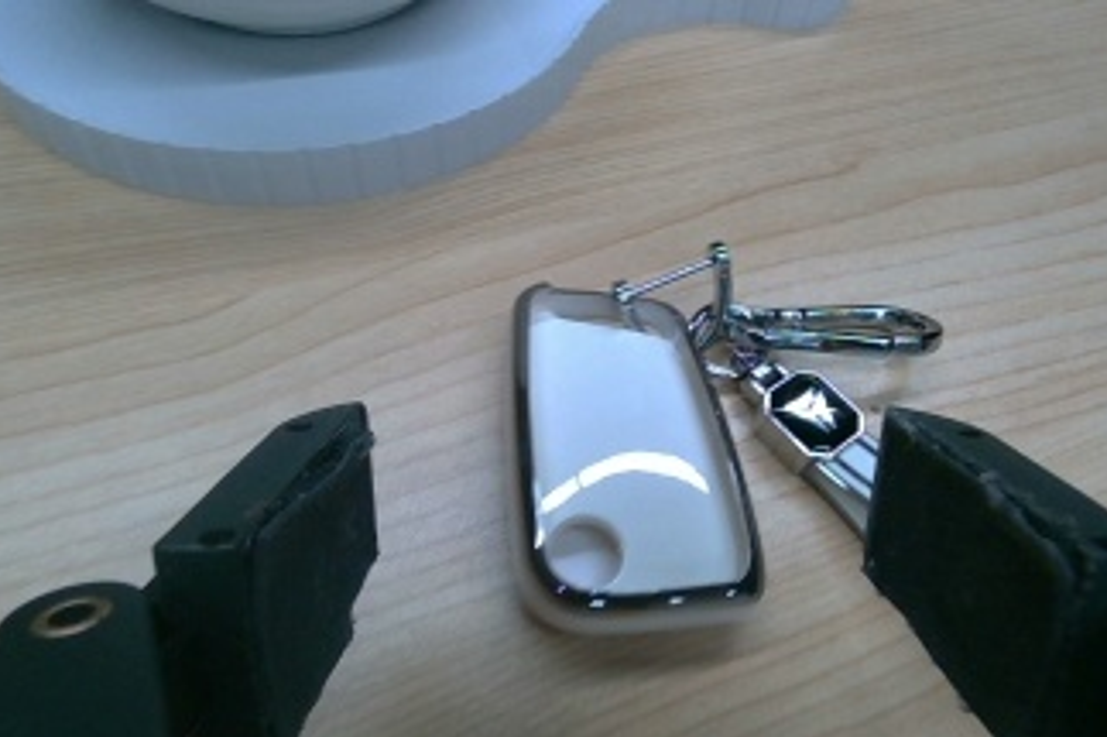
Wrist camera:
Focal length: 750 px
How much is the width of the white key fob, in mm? 39 millimeters
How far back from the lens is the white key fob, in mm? 123 millimeters
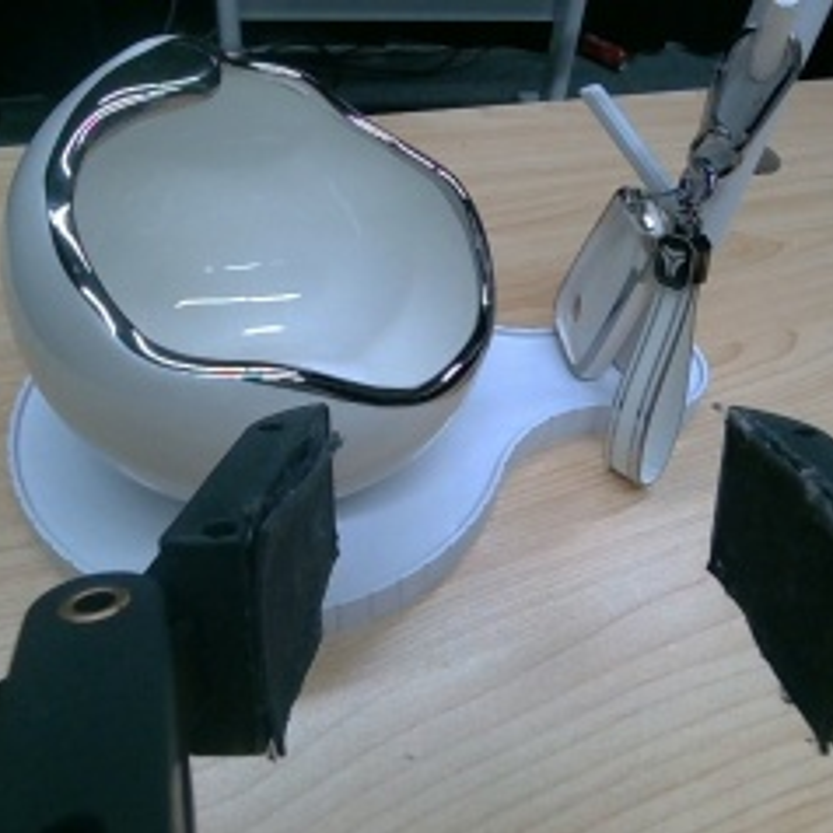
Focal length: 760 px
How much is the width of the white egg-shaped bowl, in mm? 120 millimeters
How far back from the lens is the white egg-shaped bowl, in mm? 259 millimeters
